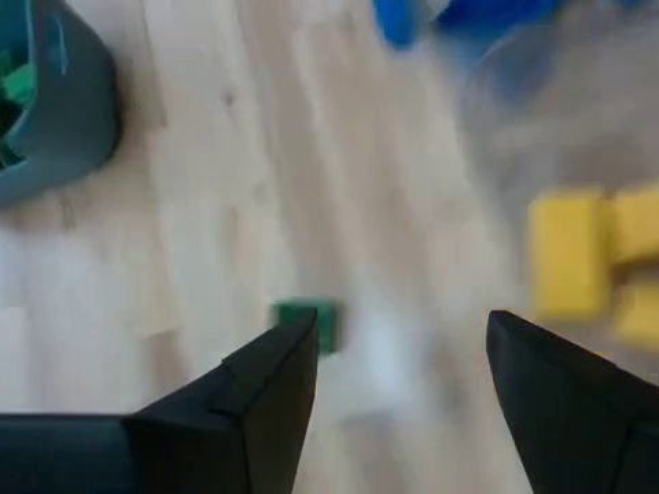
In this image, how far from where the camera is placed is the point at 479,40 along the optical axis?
0.910ft

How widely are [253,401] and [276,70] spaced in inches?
11.86

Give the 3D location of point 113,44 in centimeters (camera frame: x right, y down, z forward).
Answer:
(-17.7, -16.6, 37.8)

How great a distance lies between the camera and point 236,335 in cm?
30.1

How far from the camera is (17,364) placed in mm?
357

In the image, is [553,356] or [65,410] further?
[65,410]

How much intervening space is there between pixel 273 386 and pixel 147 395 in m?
0.284

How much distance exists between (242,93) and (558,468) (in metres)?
0.316

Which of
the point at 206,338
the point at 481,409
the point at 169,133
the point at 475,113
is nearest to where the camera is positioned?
the point at 481,409

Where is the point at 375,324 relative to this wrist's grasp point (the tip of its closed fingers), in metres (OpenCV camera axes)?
(0.010, 0.028, 0.163)

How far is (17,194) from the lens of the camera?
14.14 inches

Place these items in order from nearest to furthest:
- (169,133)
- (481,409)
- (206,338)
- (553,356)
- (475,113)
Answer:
1. (553,356)
2. (481,409)
3. (475,113)
4. (206,338)
5. (169,133)

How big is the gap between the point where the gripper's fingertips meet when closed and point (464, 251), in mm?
165

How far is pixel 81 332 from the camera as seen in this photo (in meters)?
0.343

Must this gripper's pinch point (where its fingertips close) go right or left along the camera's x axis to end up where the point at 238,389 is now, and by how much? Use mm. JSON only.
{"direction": "left", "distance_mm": 32}

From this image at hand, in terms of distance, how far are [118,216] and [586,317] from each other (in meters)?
0.328

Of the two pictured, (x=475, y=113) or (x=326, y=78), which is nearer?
(x=475, y=113)

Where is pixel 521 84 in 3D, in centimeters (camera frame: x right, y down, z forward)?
(11.8, -10.0, 26.4)

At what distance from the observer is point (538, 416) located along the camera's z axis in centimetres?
7.7

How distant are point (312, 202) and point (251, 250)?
0.053m

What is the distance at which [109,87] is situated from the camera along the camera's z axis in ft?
1.151

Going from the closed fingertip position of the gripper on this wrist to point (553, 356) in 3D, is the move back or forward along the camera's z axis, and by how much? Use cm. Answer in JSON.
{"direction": "back", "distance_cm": 3.4}

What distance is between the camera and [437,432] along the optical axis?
9.80 inches

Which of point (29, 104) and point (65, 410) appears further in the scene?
point (65, 410)

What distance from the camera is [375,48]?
30.1cm

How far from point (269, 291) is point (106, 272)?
0.136 m

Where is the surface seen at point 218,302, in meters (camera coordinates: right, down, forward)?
(-0.074, 0.038, 0.309)
